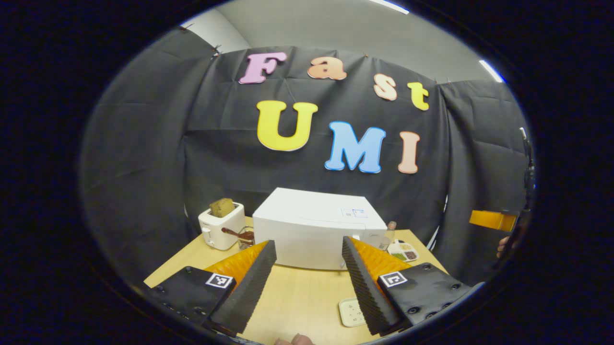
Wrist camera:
Depth to the white box-shaped microwave oven at pixel <316, 230>, please. I need it in millimeters. A rough figure will do. Say it as you would aloud.

Four hundred forty-eight millimetres.

Depth to the white two-slot toaster at pixel <218, 240>, please. I need it in millimeters. A rough figure will do. Say it as you would aloud.

Five hundred fourteen millimetres.

Depth to the spot at pixel <236, 168>, please. I need it in millimeters. A rough figure will do. Say it as you would aloud.

Eight hundred eighty-four millimetres.

Depth to the spot at pixel <272, 224>, please. I need it in millimeters. A rough figure will do. Say it as you would aloud.

Four hundred fifty-seven millimetres.

Depth to the spot at pixel <242, 143>, please. I need it in millimeters. A rough figure will do. Say it as you would aloud.

Eight hundred fifty-eight millimetres.

Depth to the spot at pixel <403, 259>, please. I need it in millimeters. A rough figure will do. Say it as you would aloud.

Five hundred seventeen millimetres.

